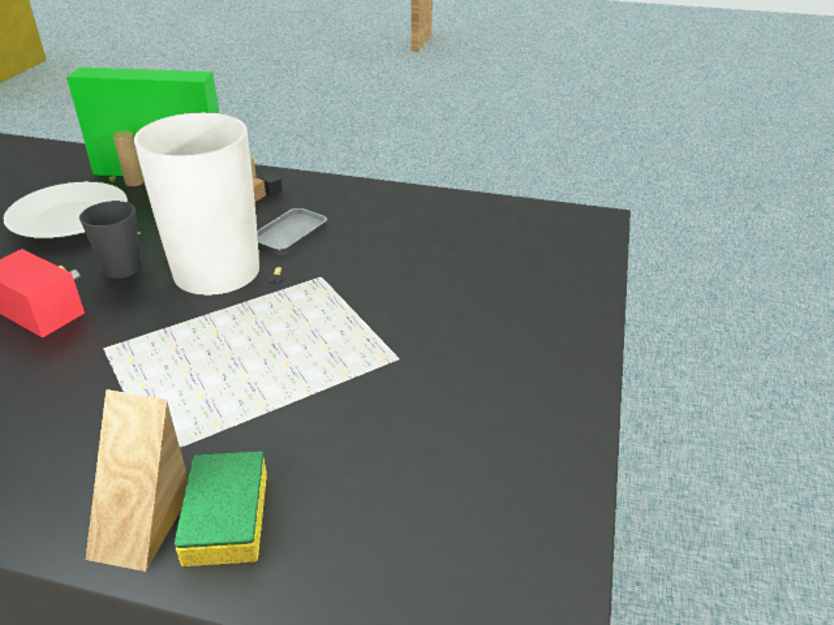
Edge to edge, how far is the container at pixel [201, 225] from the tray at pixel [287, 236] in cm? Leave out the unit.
1.7
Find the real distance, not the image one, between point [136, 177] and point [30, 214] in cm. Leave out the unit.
17.5
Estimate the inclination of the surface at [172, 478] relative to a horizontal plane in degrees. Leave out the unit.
90
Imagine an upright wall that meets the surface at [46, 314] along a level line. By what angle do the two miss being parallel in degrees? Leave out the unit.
0
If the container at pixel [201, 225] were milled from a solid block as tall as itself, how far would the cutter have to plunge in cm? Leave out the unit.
19.6
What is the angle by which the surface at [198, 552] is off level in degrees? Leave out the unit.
89
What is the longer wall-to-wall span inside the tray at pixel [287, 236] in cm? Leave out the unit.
11.0
